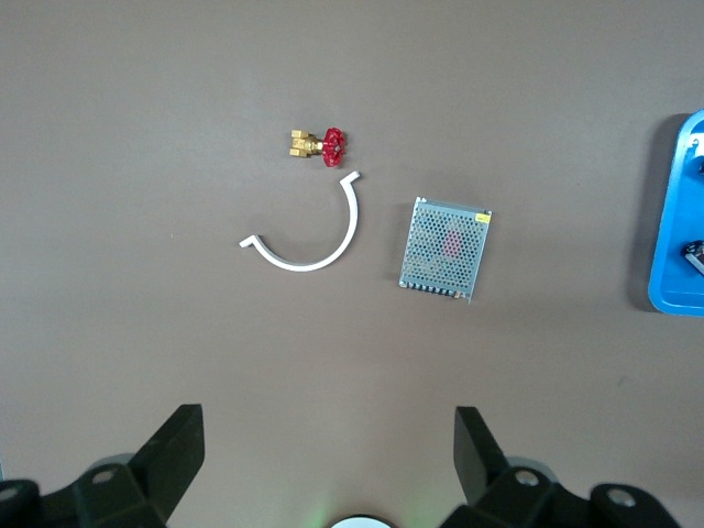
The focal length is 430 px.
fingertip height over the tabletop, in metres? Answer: 0.466
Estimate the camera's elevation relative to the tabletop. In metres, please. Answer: 0.613
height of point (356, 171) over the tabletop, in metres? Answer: 0.018
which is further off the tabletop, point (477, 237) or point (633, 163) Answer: point (477, 237)
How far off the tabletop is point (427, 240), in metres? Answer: 0.035
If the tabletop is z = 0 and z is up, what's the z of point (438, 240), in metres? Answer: 0.036
